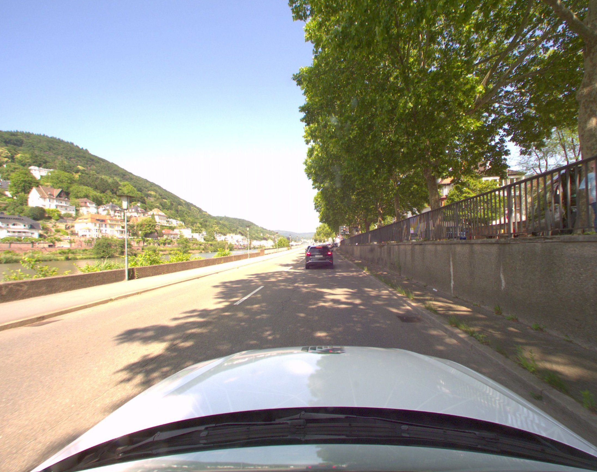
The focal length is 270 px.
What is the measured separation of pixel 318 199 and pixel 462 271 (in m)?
48.5

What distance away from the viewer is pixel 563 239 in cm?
338

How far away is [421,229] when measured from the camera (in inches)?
360

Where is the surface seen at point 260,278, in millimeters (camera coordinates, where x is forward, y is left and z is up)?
(12514, 1696, -1977)

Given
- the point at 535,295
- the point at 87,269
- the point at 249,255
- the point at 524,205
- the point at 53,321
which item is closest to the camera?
the point at 535,295

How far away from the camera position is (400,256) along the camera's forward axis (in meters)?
11.4

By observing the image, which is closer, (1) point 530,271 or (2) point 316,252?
(1) point 530,271

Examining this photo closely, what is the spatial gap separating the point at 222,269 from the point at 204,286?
8612mm

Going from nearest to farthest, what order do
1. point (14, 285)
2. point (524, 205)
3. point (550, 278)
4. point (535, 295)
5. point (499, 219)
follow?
point (550, 278) → point (535, 295) → point (524, 205) → point (499, 219) → point (14, 285)

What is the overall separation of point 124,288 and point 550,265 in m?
13.0

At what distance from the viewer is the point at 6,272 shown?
1085 centimetres

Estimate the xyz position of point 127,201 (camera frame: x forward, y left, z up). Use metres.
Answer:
(13.97, 8.38, 1.67)

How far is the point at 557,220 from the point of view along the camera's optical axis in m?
3.63

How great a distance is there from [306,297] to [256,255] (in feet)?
105

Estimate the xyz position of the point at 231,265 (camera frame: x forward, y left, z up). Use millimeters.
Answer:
(23072, 5575, -2506)

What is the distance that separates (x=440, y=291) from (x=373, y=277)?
389cm

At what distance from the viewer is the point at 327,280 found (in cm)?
1117

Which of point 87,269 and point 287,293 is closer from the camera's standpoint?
point 287,293

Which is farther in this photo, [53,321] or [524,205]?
[53,321]

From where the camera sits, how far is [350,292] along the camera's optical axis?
830 centimetres

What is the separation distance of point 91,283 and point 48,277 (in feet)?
5.07

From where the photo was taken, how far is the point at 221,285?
433 inches

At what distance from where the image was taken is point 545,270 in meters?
3.70
